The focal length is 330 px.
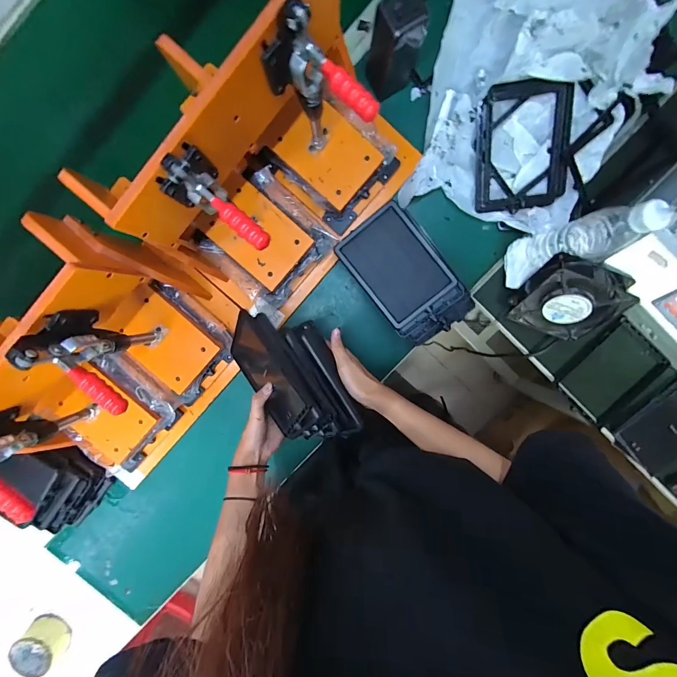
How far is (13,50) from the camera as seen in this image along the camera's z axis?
545 mm

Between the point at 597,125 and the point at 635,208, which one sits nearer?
the point at 635,208

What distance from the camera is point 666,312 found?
46.3cm

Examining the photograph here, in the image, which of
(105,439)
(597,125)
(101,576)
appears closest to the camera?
(597,125)

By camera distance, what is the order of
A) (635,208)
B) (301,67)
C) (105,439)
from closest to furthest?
1. (301,67)
2. (635,208)
3. (105,439)

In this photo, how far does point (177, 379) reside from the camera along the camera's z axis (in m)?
0.53

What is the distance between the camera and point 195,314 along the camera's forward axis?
0.54 m

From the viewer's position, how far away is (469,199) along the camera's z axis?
543mm

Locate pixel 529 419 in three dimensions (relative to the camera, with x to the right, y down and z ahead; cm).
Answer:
(66.2, 28.0, 112.6)

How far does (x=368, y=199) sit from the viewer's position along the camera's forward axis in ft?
1.71

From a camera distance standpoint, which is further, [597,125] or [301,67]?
[597,125]

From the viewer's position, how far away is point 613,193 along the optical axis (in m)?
0.54

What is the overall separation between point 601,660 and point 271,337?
0.39 m

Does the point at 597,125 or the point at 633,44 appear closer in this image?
the point at 633,44

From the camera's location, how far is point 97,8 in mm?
563

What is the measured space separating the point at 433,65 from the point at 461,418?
4.069 feet

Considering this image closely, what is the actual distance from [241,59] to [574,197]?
1.644 ft

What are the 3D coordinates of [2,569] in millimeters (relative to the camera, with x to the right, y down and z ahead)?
(-942, 647, 911)

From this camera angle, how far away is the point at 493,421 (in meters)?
1.24

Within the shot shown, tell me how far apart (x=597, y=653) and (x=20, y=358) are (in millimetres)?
453

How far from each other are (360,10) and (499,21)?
0.21 meters

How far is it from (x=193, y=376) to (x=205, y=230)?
0.758 feet

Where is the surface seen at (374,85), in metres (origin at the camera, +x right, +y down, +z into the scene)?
(0.056, -0.397, 0.511)
